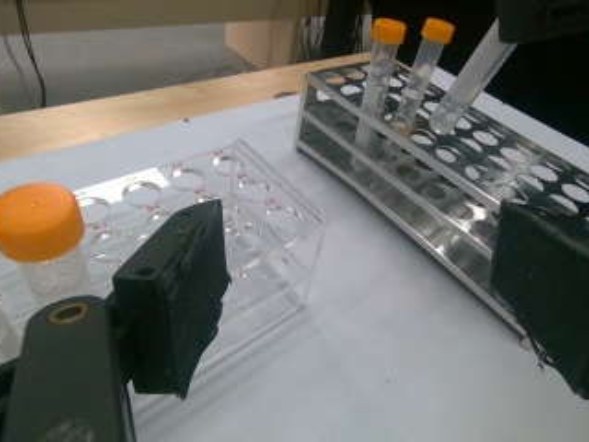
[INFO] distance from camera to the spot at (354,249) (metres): 0.284
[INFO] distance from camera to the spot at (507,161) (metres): 0.258
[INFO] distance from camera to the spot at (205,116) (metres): 0.383
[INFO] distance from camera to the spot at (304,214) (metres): 0.198
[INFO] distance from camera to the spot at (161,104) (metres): 0.430
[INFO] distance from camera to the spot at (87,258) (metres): 0.163
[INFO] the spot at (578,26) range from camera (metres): 0.167
